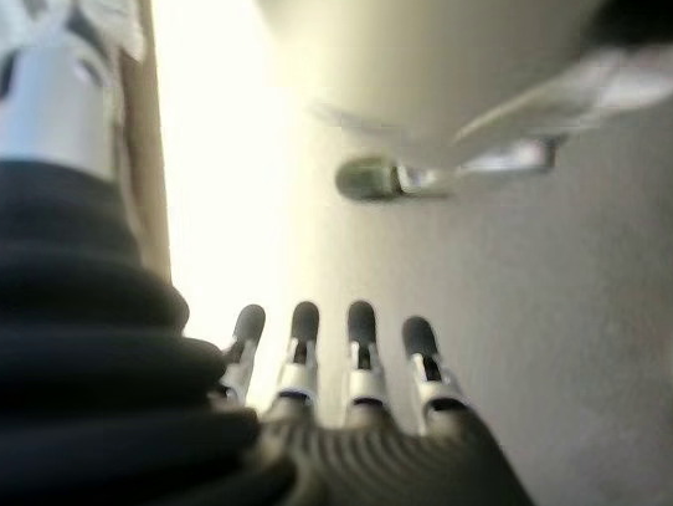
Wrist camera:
Let me know the depth of the surface at (205,78). Reply in plain English.
=> Close to 534 millimeters.
Let me know the depth of the surface at (188,93). Reply in plain English.
=> Close to 535 millimeters.
Let me know the depth of the surface at (217,249). Reply in plain English.
=> Close to 573 millimeters.
Let me know the depth of the surface at (347,134). Reply in plain English.
=> Close to 548 millimeters.
Let me know the depth of the surface at (550,501). Reply in plain English.
=> Close to 620 millimeters.
Let me know the depth of the surface at (206,178). Reply in plain English.
=> Close to 555 millimeters.
I'd like the distance from the camera to the surface at (338,369). Reply in plain English.
=> About 604 millimeters.
